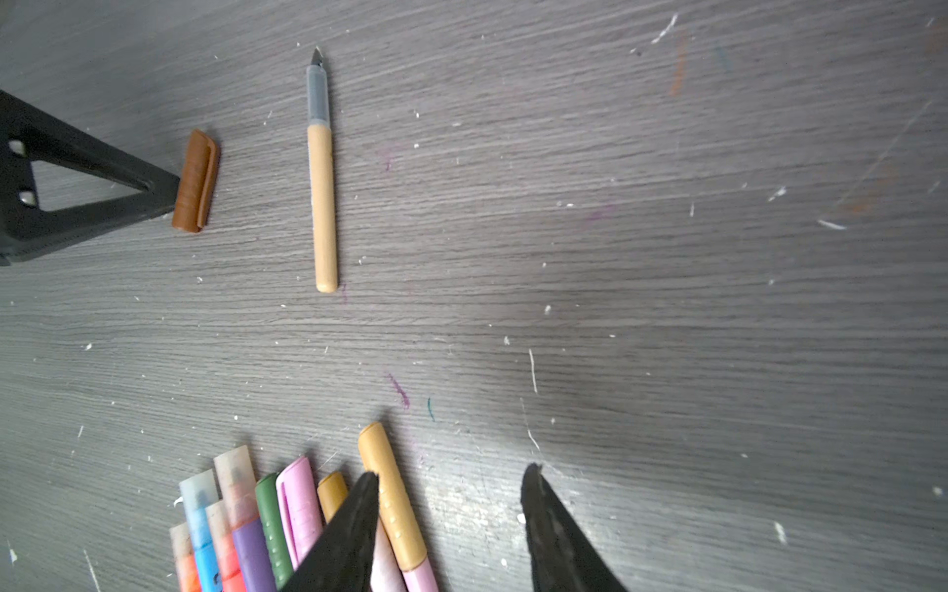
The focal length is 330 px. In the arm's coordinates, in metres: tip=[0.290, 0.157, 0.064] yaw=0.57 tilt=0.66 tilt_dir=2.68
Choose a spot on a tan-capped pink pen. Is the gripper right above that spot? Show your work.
Tan-capped pink pen: at (392, 502)
Where the gripper would land: (497, 433)
Gap right in the picture: about -0.006 m
Gap up in the picture: about 0.005 m (measured parallel to the ground, though from here the point appears below the landing spot)
Picture right, in the arm's axes = (cos(yaw), sin(yaw)) = (cos(0.57), sin(0.57)) = (0.842, 0.540)
Picture up, in the arm's axes = (-sin(yaw), cos(yaw)) = (-0.540, 0.842)
Move = gap right * picture right + gap up * picture up = -0.006 * (0.842, 0.540) + 0.005 * (-0.540, 0.842) = (-0.008, 0.001) m
Target = tip + move = (0.290, 0.157) + (-0.008, 0.001) = (0.282, 0.158) m
Length of the move = sqrt((-0.008)^2 + 0.001^2) = 0.008 m
Lined up (within 0.02 m)? 0.008 < 0.02, so yes
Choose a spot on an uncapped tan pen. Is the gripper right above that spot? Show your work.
Uncapped tan pen: at (323, 204)
Where the gripper would land: (497, 433)
Gap right in the picture: about -0.084 m
Gap up in the picture: about 0.101 m
Picture right, in the arm's axes = (cos(yaw), sin(yaw)) = (cos(0.57), sin(0.57)) = (0.842, 0.540)
Picture up, in the arm's axes = (-sin(yaw), cos(yaw)) = (-0.540, 0.842)
Move = gap right * picture right + gap up * picture up = -0.084 * (0.842, 0.540) + 0.101 * (-0.540, 0.842) = (-0.125, 0.040) m
Target = tip + move = (0.290, 0.157) + (-0.125, 0.040) = (0.165, 0.197) m
Length of the move = sqrt((-0.125)^2 + 0.040^2) = 0.131 m
Lined up (within 0.02 m)? 0.131 >= 0.02, so no
